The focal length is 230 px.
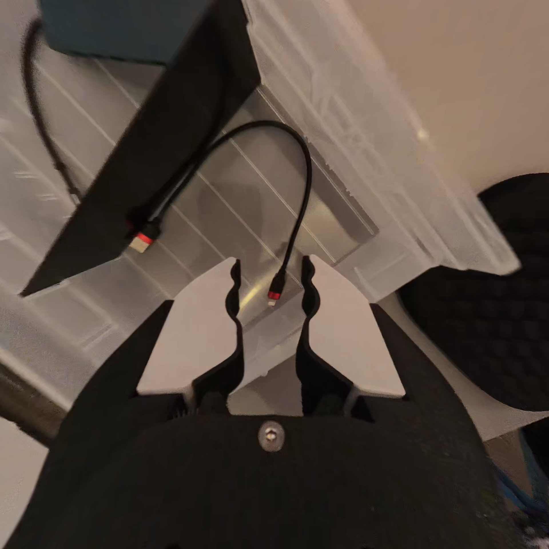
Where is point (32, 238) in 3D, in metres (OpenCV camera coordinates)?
(-0.174, -0.026, 0.166)

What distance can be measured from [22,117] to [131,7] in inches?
5.52

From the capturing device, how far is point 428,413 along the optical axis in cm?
5.8

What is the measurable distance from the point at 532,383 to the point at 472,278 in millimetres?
105

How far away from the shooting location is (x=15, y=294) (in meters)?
0.143

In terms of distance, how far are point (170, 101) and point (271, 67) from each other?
55 mm

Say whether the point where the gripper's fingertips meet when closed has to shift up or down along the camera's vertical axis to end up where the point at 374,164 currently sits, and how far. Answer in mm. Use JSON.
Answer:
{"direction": "up", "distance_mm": 39}

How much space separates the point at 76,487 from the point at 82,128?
0.228 m

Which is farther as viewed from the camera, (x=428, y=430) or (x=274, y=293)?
(x=274, y=293)

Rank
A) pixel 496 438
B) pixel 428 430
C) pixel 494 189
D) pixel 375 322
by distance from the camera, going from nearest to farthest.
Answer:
pixel 428 430
pixel 375 322
pixel 494 189
pixel 496 438

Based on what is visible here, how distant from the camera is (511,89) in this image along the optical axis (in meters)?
0.135

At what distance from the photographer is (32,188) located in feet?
0.609

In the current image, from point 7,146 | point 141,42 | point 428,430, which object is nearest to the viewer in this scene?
point 428,430

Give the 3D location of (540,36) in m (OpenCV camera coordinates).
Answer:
(0.145, -0.130, 0.125)

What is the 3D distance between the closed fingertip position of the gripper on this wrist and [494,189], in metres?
0.150

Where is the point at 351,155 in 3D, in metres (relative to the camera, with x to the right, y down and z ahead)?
(0.038, -0.059, 0.113)

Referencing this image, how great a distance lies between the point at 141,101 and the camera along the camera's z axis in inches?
6.44

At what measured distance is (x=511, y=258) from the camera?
0.074 meters

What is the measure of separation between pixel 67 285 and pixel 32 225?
5.3cm

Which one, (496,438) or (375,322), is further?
(496,438)

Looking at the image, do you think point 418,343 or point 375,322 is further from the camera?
point 418,343

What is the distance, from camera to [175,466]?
0.147 feet

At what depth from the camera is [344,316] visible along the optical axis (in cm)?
8.6

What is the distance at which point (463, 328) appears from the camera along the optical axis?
171 millimetres

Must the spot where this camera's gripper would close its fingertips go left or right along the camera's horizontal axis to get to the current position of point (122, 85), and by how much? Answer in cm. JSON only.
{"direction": "left", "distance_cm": 10.6}

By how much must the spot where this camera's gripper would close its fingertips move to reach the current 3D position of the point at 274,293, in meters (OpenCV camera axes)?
(0.001, 0.024, 0.048)

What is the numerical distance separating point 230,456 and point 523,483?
2.219m
